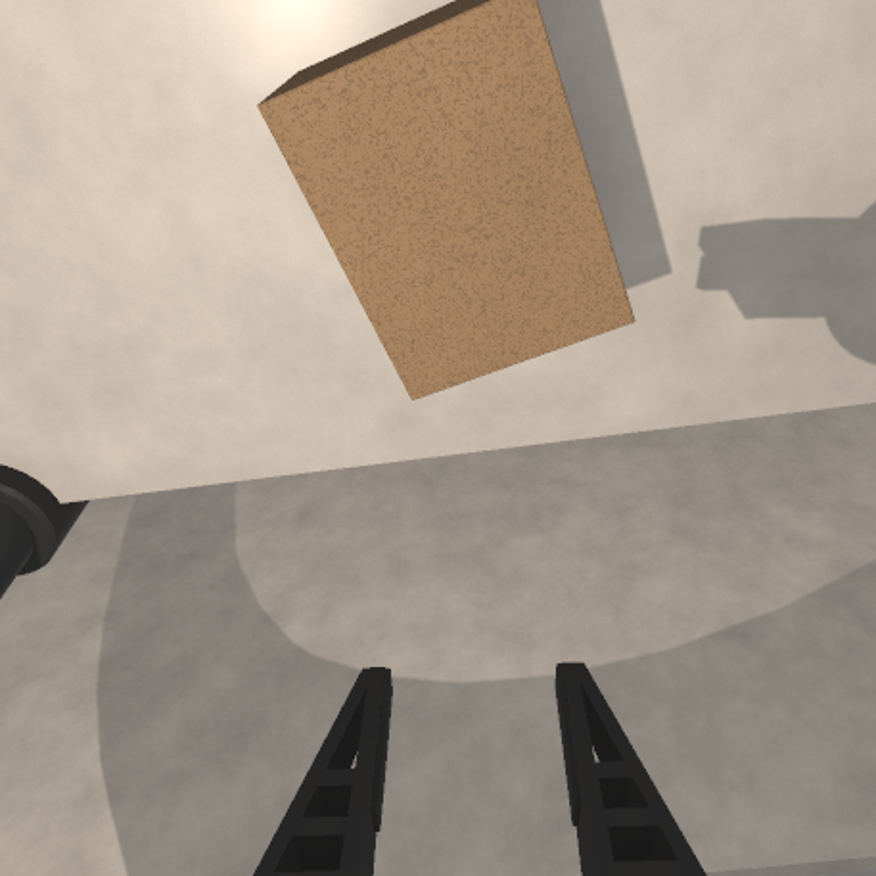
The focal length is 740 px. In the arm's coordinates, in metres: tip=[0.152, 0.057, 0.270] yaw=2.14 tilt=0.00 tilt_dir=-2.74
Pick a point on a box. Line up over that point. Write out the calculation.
Box: at (455, 188)
Where the gripper would land: (465, 231)
Error right in the image ≈ -0.004 m
Error up in the image ≈ 0.018 m
Image right, in the arm's axes = (cos(yaw), sin(yaw)) = (cos(2.14), sin(2.14)) = (-0.539, 0.842)
Image up, in the arm's axes = (-sin(yaw), cos(yaw)) = (-0.842, -0.539)
Move = error right × image right + error up × image up = -0.004 × (-0.539, 0.842) + 0.018 × (-0.842, -0.539) = (-0.013, -0.013) m
Goal = tip + move = (0.152, 0.057) + (-0.013, -0.013) = (0.139, 0.044) m
Distance to move = √((-0.013)² + (-0.013)²) = 0.018 m
Already lined up (within 0.02 m)? 0.018 < 0.02, so yes
